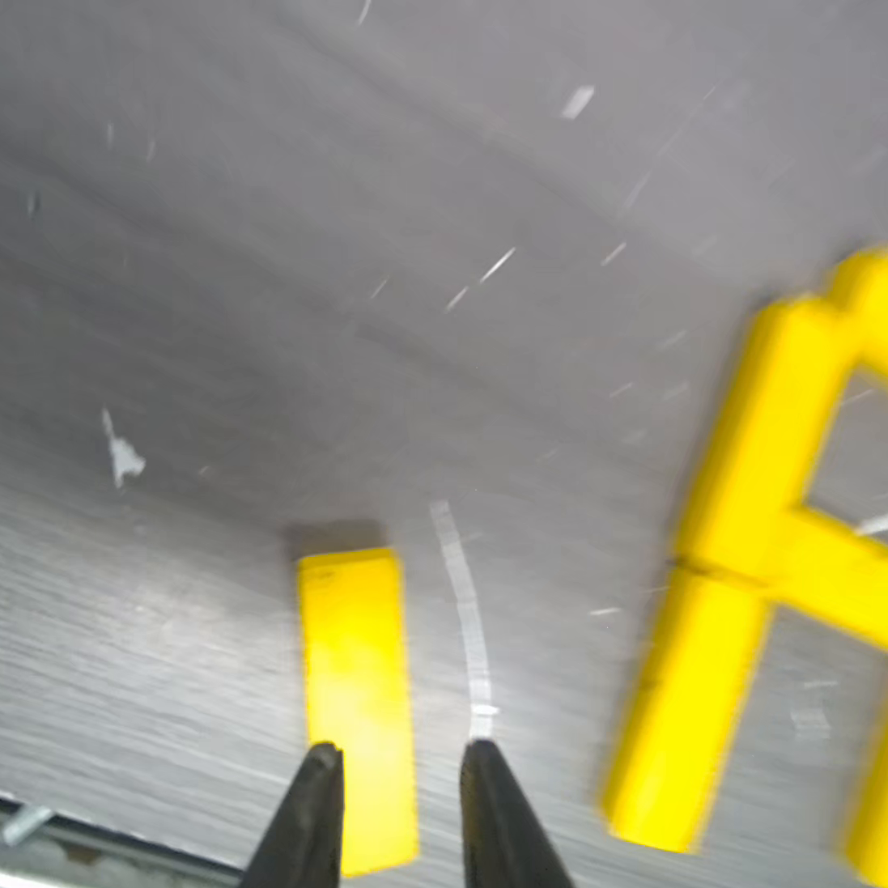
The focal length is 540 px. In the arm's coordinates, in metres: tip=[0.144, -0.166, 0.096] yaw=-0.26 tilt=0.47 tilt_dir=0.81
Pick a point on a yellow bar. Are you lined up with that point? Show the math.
Yellow bar: pixel (350, 584)
Where the gripper would land: (343, 652)
Gap right in the picture ≈ 0.002 m
Gap up in the picture ≈ 0.017 m
Picture right, in the arm's axes = (cos(yaw), sin(yaw)) = (cos(-0.26), sin(-0.26)) = (0.966, -0.257)
Picture up, in the arm's axes = (-sin(yaw), cos(yaw)) = (0.257, 0.966)
Move = gap right × picture right + gap up × picture up = 0.002 × (0.966, -0.257) + 0.017 × (0.257, 0.966) = (0.006, 0.016) m
Goal = tip + move = (0.144, -0.166) + (0.006, 0.016) = (0.150, -0.150) m
Length of the move = √(0.006² + 0.016²) = 0.017 m
Lined up (within 0.02 m)? 0.017 < 0.02, so yes
